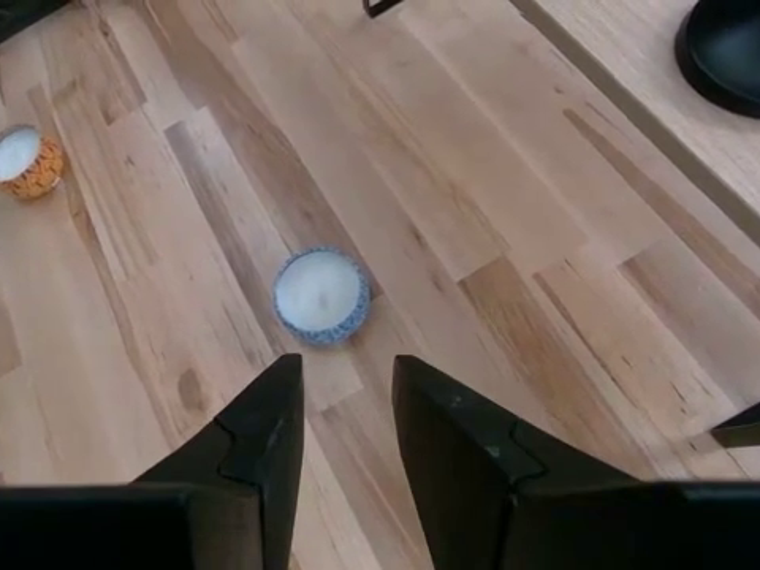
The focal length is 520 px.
Operator: Someone faces the lens and wants the white tealight @ (15, 151). Starting from the small round candle cup @ (320, 285), which way should they reach, their left or right?
Robot: Right
Operator: Which way could the small round candle cup @ (320, 285) slide in the image and risk hitting the white tealight @ (15, 151), left or right?
Robot: Left
